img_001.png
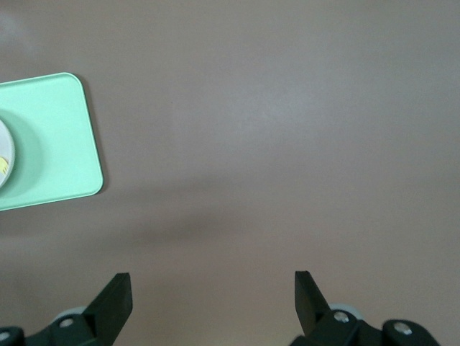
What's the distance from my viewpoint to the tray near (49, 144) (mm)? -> 605
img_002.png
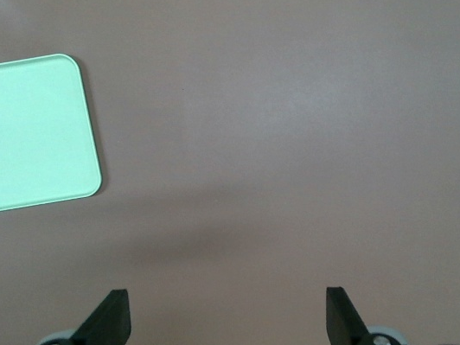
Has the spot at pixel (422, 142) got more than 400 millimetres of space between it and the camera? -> yes
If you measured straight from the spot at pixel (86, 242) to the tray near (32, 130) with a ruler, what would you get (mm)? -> 234
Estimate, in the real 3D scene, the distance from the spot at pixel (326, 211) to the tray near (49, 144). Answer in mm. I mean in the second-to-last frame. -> 630
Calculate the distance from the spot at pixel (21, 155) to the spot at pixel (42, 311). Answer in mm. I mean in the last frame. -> 311
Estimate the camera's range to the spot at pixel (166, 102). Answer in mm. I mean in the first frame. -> 598
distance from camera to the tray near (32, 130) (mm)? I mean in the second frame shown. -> 646
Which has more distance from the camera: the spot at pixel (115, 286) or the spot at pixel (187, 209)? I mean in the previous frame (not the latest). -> spot at pixel (187, 209)
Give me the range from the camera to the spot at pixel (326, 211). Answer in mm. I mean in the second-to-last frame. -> 628
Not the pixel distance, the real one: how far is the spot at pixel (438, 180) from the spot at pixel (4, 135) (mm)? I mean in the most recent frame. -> 823
